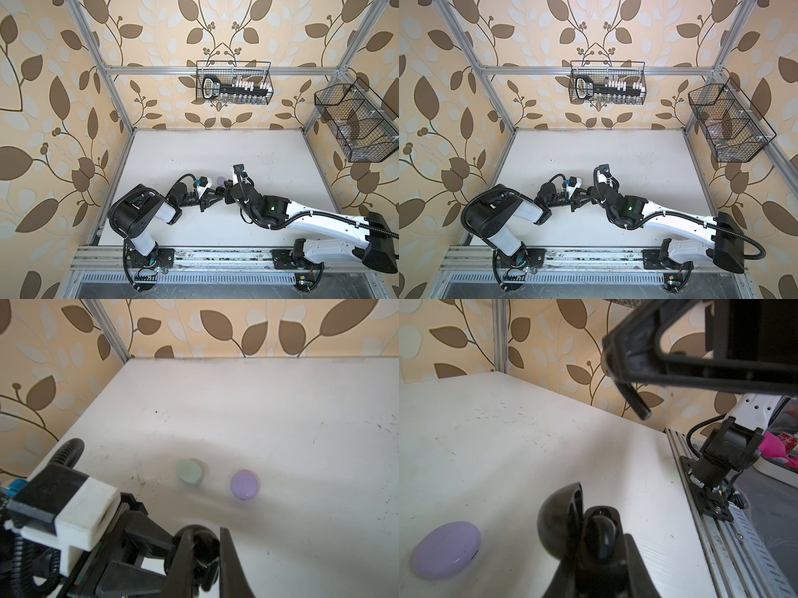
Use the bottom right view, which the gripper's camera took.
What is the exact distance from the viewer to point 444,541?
0.165 metres

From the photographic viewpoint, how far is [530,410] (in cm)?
47.4

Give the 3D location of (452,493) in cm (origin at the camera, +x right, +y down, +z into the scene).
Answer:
(-19.4, 5.5, 22.7)

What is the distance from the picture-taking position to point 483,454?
296 mm

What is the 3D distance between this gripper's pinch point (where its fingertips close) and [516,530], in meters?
0.161

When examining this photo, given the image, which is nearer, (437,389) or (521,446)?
(521,446)

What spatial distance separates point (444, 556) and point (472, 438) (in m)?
0.220

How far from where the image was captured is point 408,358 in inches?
16.97

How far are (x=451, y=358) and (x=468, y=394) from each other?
0.182 metres

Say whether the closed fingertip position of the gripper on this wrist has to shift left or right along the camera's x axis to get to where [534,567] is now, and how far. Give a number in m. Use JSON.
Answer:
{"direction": "left", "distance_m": 0.071}

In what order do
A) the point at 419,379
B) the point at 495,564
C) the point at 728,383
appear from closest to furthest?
the point at 728,383 < the point at 495,564 < the point at 419,379

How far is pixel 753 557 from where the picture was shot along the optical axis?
10.57 inches

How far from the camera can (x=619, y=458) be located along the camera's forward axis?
15.77 inches

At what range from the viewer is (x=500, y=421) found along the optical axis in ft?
1.287

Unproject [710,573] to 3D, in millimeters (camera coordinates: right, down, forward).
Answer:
(159, 166, 234)

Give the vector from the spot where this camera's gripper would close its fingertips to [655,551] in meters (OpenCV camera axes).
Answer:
(0.079, 0.086, 0.142)

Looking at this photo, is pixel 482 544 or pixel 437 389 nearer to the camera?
pixel 482 544

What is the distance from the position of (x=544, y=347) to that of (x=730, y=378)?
0.740 metres

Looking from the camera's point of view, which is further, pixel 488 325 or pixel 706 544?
pixel 488 325

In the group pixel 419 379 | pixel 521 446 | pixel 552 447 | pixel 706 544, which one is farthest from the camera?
pixel 419 379

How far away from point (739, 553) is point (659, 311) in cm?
36.3

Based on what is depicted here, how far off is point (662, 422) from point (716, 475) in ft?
1.186

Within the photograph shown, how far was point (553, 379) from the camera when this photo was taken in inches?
27.79

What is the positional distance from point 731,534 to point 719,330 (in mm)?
346

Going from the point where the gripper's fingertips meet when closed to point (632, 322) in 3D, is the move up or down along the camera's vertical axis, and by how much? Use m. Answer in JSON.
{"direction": "up", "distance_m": 0.088}

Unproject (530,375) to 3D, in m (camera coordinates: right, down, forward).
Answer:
(-0.289, -0.291, 0.722)

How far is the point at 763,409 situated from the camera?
0.287 metres
